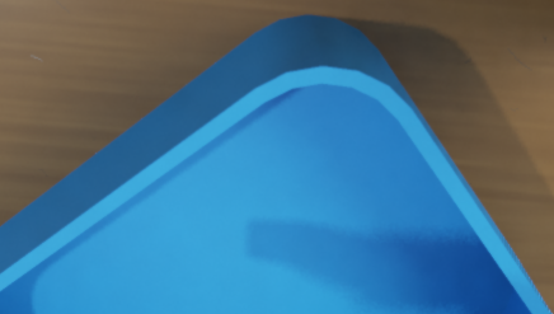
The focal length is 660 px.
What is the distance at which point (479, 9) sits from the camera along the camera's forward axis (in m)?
0.15

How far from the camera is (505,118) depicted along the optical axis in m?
0.16

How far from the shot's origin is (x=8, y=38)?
0.15 meters

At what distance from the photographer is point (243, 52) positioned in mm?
145

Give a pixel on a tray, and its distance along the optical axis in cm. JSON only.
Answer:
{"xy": [250, 298], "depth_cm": 18.1}

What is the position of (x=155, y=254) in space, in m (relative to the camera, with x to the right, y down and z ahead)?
(-0.033, 0.026, 0.174)

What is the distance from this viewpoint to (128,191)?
12.7 cm

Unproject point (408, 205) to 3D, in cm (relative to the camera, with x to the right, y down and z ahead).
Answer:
(3.3, 1.3, 17.0)

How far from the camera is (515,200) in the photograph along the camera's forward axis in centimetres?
17.4

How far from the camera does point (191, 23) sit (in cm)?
15.1

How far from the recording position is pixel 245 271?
177mm
